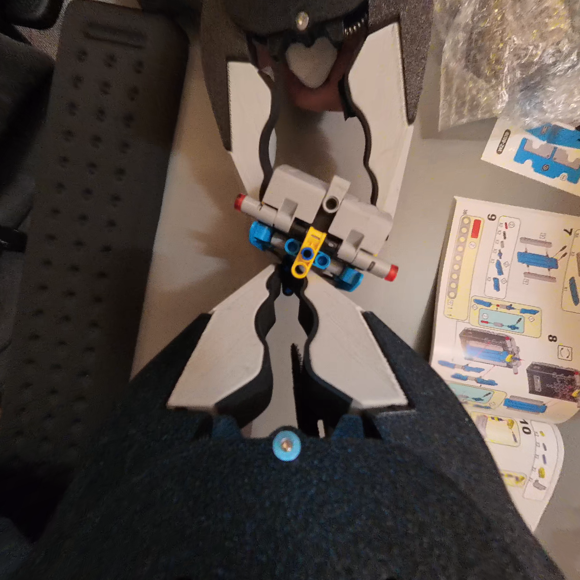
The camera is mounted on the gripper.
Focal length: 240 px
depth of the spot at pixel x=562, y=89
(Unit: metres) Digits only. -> 0.178
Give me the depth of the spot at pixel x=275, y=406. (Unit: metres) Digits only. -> 0.226
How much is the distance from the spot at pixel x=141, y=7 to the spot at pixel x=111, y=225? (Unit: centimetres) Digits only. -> 18.4
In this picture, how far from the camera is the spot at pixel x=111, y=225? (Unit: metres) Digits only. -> 0.201
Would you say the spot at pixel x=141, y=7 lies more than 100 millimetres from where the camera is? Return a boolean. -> true
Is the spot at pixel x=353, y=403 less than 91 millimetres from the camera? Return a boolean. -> true
